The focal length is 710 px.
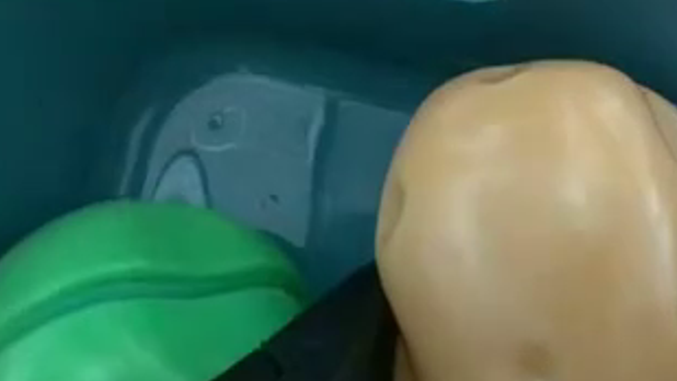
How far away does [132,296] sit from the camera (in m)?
0.098

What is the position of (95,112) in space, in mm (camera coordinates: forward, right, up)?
(133, -41, 14)

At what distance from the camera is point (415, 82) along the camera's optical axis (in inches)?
5.30

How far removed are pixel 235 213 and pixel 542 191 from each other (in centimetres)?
7.3

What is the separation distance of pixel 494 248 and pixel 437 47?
0.056 meters

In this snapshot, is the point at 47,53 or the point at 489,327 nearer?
the point at 489,327

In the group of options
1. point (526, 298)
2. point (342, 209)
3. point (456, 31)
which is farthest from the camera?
point (342, 209)

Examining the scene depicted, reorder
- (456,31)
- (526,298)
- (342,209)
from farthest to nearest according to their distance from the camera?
1. (342,209)
2. (456,31)
3. (526,298)

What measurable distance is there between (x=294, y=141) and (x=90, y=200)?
0.037 m

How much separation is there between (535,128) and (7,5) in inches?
2.80

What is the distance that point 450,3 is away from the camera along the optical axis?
0.106 m

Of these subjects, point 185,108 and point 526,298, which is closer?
point 526,298

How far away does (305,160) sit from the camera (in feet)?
0.449

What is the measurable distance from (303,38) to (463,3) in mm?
37

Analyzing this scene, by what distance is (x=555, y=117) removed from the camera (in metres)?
0.079

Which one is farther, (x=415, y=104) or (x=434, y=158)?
(x=415, y=104)

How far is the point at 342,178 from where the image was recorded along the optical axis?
13.6 cm

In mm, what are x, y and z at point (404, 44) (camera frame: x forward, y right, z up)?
(125, 12, 26)

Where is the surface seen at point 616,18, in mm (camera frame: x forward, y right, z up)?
(94, 39, 24)

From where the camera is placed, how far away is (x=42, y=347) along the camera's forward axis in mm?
95

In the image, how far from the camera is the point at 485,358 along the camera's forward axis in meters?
0.076

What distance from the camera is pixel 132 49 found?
0.133 meters
